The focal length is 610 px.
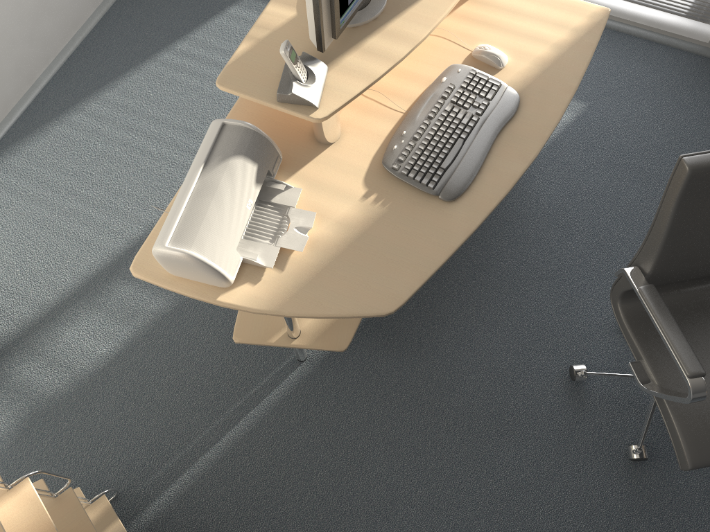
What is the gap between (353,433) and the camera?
86.2 inches

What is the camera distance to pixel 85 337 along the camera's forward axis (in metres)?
2.36

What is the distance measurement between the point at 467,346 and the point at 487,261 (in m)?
0.37

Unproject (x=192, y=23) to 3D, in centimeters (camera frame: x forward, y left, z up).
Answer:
(304, 80, 120)

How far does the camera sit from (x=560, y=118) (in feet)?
6.10

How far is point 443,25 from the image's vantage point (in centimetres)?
202

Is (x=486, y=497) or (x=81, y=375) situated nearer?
(x=486, y=497)

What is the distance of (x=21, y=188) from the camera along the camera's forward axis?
2.65 metres

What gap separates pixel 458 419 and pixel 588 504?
0.50 meters

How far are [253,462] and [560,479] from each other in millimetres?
1063

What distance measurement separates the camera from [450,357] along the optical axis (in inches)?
90.6

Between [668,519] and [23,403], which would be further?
[23,403]

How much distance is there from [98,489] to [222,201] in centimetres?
121

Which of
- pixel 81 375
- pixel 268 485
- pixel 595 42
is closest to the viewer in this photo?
pixel 595 42

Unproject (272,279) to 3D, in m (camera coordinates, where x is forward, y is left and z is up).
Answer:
(1.64, 0.22, -0.04)

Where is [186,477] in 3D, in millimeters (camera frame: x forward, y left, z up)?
(2132, 585, -735)

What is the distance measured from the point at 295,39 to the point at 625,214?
5.12 ft

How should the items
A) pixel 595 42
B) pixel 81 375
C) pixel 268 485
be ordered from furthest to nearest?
1. pixel 81 375
2. pixel 268 485
3. pixel 595 42

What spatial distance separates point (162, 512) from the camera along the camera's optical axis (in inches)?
82.1

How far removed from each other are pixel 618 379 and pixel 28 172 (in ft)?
8.41

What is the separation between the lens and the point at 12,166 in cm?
270

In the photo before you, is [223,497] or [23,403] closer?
[223,497]

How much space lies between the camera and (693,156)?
142 cm
